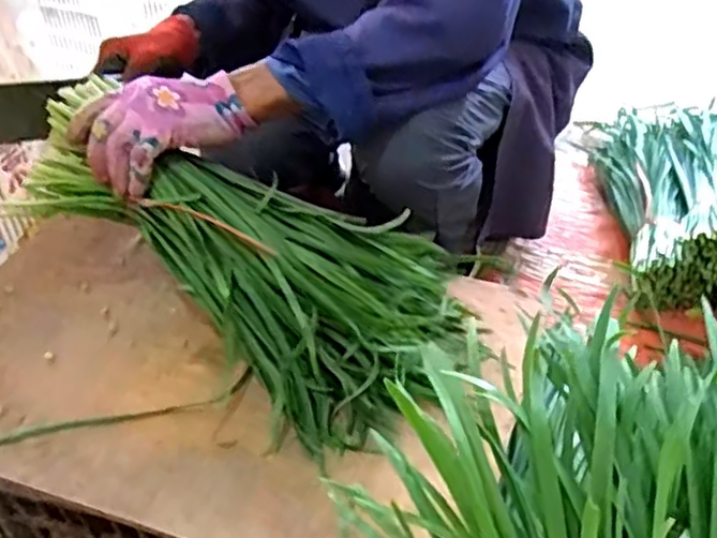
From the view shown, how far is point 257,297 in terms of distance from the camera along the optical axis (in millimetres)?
635

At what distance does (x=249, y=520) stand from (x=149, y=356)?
0.670 ft

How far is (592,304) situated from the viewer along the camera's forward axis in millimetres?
1147

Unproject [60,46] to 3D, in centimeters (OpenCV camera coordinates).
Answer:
(-58.8, -43.9, 148.3)

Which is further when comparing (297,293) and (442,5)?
(442,5)

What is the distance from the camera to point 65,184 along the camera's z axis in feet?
2.33

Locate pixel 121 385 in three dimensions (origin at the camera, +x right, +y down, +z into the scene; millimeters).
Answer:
(-216, 106, 684)

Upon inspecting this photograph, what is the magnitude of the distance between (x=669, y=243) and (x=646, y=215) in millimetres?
102

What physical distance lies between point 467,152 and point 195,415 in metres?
0.38

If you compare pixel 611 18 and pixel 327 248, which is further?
pixel 611 18

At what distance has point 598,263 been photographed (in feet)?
3.89

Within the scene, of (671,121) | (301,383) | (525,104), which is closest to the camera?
(301,383)

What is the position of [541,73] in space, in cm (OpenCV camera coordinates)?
(23.0, -24.5, 91.7)

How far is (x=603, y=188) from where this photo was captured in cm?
129.7

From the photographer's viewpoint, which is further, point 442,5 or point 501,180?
point 501,180

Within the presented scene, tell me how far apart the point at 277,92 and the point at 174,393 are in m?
0.29

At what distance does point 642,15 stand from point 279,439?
5.547 feet

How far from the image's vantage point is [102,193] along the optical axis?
0.70 metres

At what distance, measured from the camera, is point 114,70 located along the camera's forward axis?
821 mm

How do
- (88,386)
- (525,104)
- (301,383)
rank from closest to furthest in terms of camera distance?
(301,383)
(88,386)
(525,104)

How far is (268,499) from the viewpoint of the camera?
23.09 inches

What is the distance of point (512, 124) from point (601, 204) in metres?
0.46

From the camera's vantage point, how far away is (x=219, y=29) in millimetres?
1018
